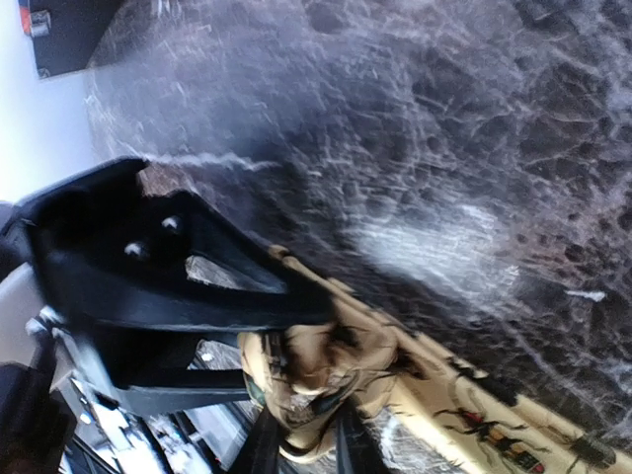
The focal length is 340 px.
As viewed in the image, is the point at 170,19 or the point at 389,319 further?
the point at 170,19

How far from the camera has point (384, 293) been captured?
0.322 ft

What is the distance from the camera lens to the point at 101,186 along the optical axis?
111 millimetres

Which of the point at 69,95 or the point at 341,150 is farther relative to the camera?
the point at 69,95

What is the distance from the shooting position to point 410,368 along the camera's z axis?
89 mm

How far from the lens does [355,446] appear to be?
6.5cm

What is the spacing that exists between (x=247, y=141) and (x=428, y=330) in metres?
0.092

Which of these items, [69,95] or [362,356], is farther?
[69,95]

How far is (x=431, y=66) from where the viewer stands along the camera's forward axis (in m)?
0.063

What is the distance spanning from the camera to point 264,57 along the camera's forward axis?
10.2 cm

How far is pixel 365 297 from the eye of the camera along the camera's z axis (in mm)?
105

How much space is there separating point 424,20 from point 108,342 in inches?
5.32

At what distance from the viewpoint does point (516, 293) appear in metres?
0.065

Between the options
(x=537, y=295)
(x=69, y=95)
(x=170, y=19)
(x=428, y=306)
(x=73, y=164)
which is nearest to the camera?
(x=537, y=295)

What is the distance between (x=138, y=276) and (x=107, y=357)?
43 millimetres

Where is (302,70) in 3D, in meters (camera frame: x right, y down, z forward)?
(-0.001, -0.049, 0.091)

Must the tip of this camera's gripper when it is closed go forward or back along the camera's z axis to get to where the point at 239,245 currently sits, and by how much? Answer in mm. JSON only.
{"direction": "forward", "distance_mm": 26}

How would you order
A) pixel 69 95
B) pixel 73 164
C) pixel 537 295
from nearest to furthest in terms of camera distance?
pixel 537 295
pixel 69 95
pixel 73 164

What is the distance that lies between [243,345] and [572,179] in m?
0.097

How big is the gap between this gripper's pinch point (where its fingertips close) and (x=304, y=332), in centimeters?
2.5

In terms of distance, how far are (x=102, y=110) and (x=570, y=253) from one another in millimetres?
447

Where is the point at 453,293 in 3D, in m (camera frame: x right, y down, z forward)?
(0.037, 0.014, 0.079)

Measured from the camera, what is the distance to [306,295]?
0.346 ft

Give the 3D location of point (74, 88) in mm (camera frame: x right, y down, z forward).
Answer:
(-406, -261, 457)

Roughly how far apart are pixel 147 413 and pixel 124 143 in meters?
0.265

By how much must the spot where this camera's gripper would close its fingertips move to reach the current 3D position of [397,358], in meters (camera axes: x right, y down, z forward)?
(0.026, -0.016, -0.001)

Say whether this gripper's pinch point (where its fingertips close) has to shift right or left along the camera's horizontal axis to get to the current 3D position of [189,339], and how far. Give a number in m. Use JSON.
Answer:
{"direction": "left", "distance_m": 0.051}
